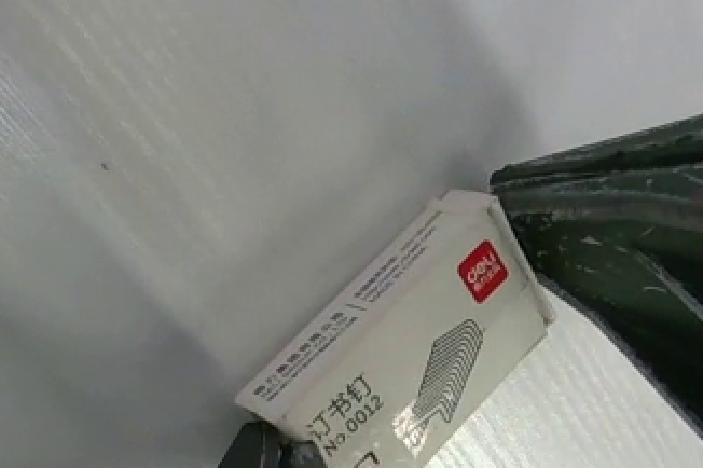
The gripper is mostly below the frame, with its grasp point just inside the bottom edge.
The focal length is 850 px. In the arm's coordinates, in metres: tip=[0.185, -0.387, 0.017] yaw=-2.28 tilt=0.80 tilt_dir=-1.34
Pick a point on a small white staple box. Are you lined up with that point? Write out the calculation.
Small white staple box: at (402, 376)
Going straight down, the gripper lands at: (265, 446)
Gap right in the picture ≈ 0.017 m
Gap up in the picture ≈ 0.014 m
Picture right, in the arm's axes = (cos(yaw), sin(yaw)) = (cos(-2.28), sin(-2.28)) = (-0.651, -0.759)
Picture up, in the arm's axes = (-sin(yaw), cos(yaw)) = (0.759, -0.651)
Move = gap right × picture right + gap up × picture up = 0.017 × (-0.651, -0.759) + 0.014 × (0.759, -0.651) = (0.000, -0.022) m
Target = tip + move = (0.185, -0.387) + (0.000, -0.022) = (0.185, -0.409) m
Length of the move = √(0.000² + (-0.022)²) = 0.022 m
Lined up (within 0.02 m)? 0.022 ≥ 0.02, so no
